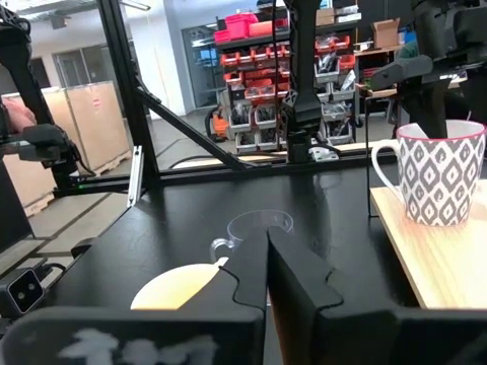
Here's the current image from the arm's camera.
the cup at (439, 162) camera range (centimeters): 31.7
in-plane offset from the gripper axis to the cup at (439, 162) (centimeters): right: 18.3 / down: 3.6
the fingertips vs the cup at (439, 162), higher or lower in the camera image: lower
